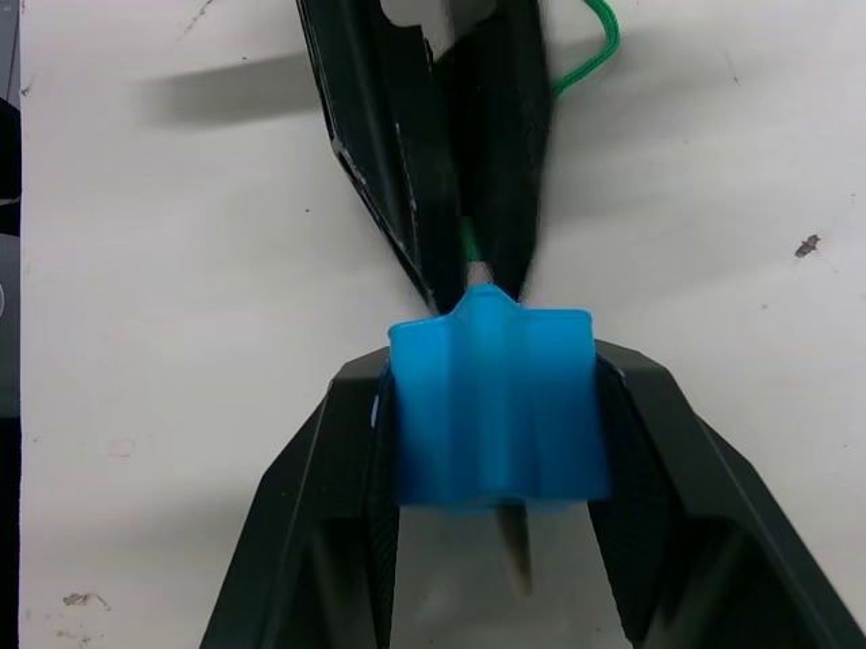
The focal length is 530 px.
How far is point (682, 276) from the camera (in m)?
0.113
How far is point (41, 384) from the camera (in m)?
0.102
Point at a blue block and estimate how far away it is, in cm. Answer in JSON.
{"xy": [497, 407], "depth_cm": 7.2}
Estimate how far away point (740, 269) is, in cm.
11.4
